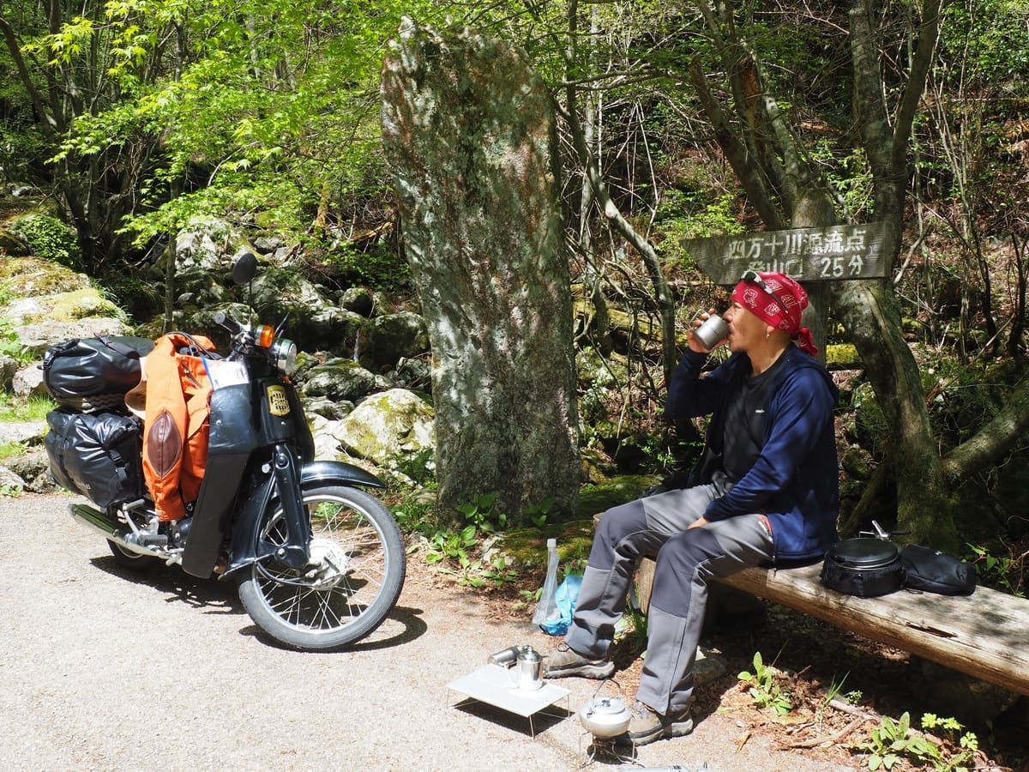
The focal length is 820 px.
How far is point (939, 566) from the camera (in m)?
3.10
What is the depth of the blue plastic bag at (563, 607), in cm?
396.9
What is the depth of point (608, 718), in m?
2.86
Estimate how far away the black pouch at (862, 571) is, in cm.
305.5
